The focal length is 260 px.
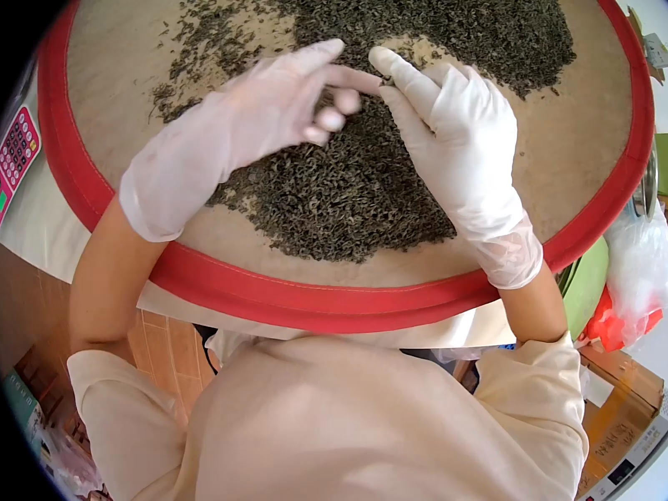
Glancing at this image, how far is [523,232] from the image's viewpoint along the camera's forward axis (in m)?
0.163

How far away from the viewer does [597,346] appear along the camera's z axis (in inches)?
19.92

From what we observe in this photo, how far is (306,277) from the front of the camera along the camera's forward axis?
253 mm

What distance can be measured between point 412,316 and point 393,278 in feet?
0.150

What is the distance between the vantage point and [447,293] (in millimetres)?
254

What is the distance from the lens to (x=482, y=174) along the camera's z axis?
5.07 inches

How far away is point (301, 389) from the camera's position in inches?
8.21

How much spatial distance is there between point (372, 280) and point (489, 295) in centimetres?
13.8

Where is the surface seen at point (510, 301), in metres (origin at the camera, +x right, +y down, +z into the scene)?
(0.181, 0.054, 0.217)

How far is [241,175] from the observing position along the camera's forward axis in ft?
0.775

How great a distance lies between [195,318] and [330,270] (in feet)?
0.592

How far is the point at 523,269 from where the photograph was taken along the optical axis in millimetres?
173

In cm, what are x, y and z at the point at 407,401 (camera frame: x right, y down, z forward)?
(5.8, 12.9, 18.4)

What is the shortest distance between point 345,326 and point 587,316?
60.9 centimetres

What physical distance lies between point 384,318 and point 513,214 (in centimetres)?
15.6

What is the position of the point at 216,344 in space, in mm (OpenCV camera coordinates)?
(-222, 169, 416)

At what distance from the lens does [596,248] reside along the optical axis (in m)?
0.328
